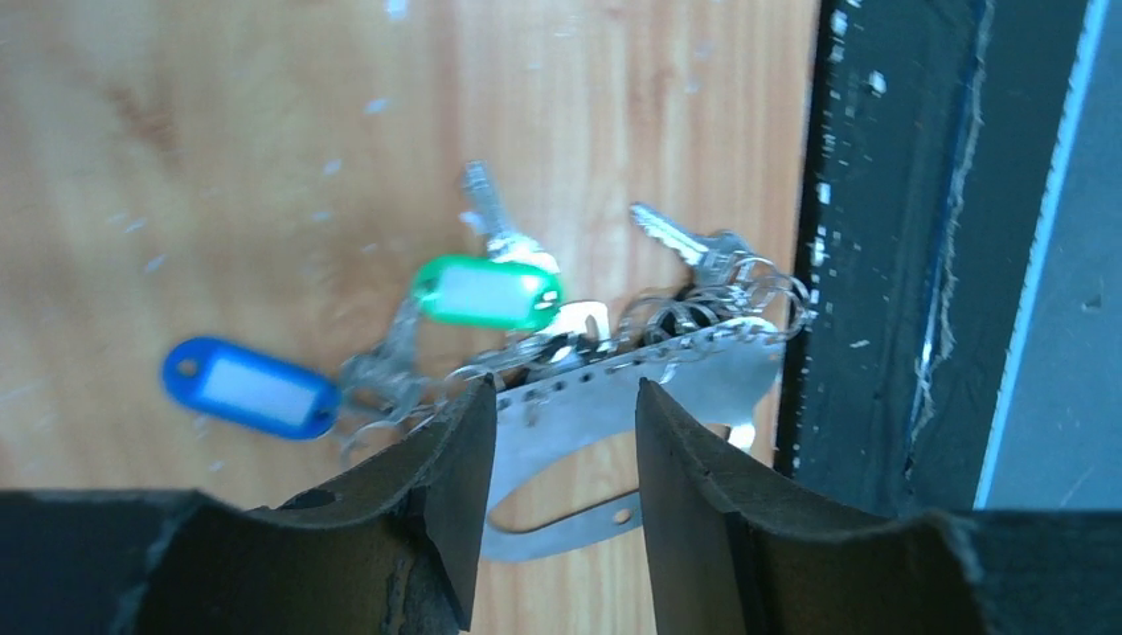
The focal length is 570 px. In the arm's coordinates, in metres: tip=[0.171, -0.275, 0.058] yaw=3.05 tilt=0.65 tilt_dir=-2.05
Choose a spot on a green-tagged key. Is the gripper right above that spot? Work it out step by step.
Green-tagged key: pixel (473, 291)
Where the gripper would land: (527, 334)
Gap right in the picture ~ -0.018 m
Gap up in the picture ~ 0.016 m
Picture right, in the arm's axes = (cos(yaw), sin(yaw)) = (cos(3.05), sin(3.05)) = (-0.996, 0.091)
Picture up, in the arm's axes = (-sin(yaw), cos(yaw)) = (-0.091, -0.996)
Move = gap right * picture right + gap up * picture up = -0.018 * (-0.996, 0.091) + 0.016 * (-0.091, -0.996) = (0.016, -0.018) m
Goal = tip + move = (0.171, -0.275) + (0.016, -0.018) = (0.187, -0.293) m
Distance to move = sqrt(0.016**2 + (-0.018)**2) = 0.024 m
Lined up (within 0.02 m)? 0.024 >= 0.02, so no
